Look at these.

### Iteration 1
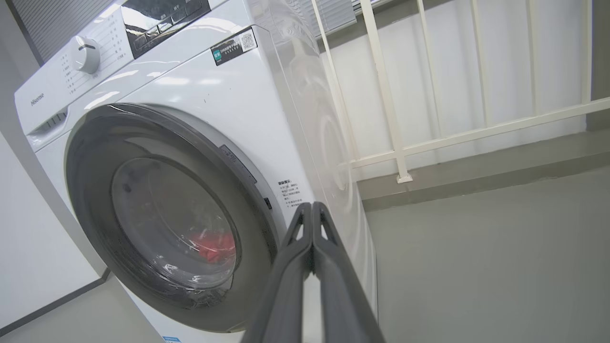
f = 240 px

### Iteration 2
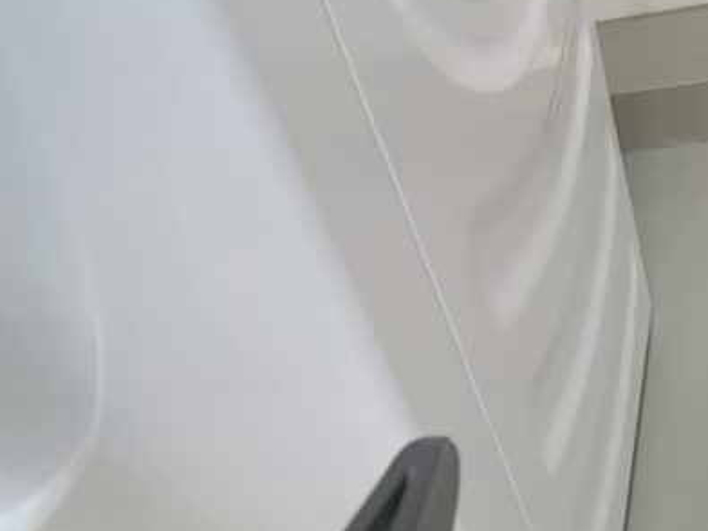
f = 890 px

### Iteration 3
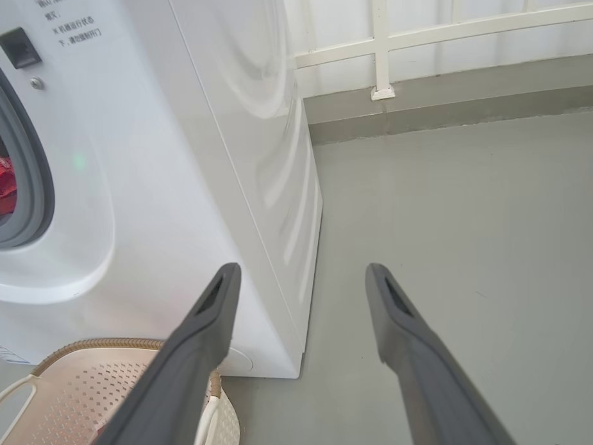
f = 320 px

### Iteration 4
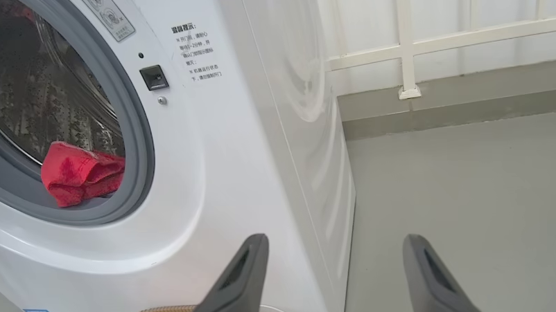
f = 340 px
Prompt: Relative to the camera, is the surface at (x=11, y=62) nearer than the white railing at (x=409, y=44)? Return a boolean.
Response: true

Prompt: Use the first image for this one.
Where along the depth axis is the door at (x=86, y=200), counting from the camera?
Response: around 0.447 meters

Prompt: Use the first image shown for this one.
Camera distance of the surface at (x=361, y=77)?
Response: around 1.148 meters

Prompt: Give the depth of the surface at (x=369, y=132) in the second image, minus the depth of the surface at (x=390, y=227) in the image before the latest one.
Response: -0.391 meters

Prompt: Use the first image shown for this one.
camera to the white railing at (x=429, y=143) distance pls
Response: around 1.169 meters

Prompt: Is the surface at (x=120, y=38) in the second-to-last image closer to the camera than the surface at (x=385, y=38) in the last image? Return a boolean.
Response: true

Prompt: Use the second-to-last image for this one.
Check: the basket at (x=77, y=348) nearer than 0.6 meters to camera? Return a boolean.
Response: true

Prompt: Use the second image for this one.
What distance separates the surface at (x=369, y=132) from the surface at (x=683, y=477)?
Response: around 0.436 meters

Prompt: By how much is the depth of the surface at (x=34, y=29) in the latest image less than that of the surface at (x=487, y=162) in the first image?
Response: 0.370 meters

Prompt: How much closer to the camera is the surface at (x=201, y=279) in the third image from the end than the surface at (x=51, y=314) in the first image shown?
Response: 1.088 meters

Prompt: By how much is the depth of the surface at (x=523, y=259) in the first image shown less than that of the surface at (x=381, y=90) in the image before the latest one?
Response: 0.418 meters

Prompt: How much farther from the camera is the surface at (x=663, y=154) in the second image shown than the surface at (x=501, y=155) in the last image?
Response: 0.196 meters

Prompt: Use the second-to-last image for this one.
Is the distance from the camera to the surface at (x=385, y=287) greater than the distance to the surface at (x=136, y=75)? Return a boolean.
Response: false

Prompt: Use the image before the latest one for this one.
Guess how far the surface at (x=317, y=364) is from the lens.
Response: around 0.482 meters

